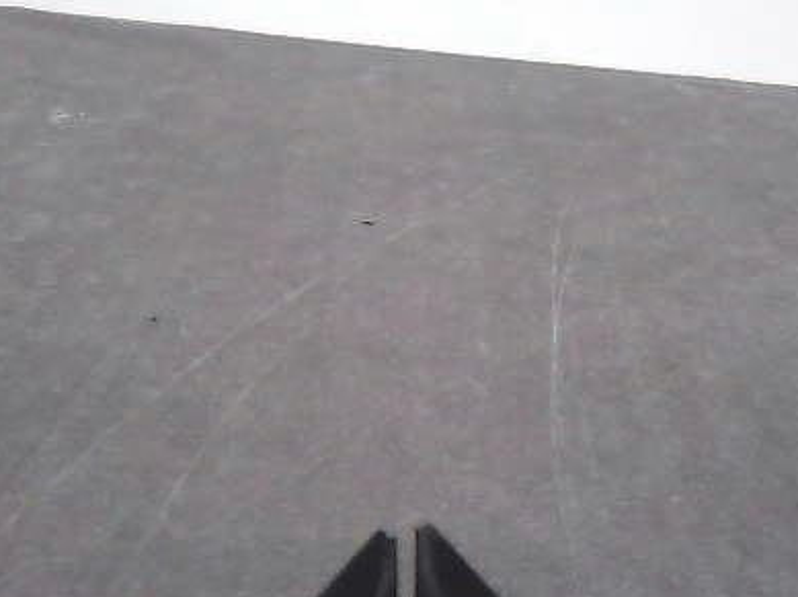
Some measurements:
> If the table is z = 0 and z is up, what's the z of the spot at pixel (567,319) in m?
It's 0.000 meters up.
